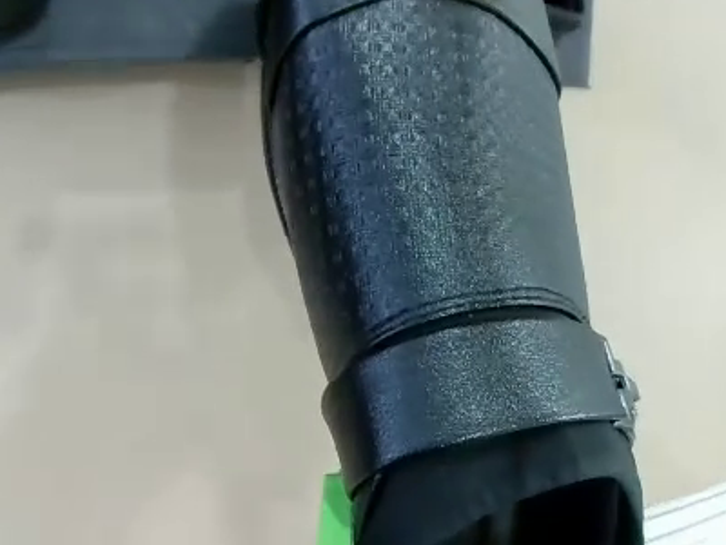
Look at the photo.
how far is it the spot at pixel <383, 102> to the held shoe at <432, 251>
approx. 35 mm
how far is it the spot at pixel <354, 124> to the spot at pixel <127, 135>
approx. 298 mm
how far is it the stand at <144, 15> to the spot at pixel <539, 309>
approx. 294 mm
how far is it the spot at pixel <73, 433> to the spot at pixel <278, 355>
approx. 141 mm
How far is the held shoe at <432, 251> from where the picture was taken?
approx. 128 mm
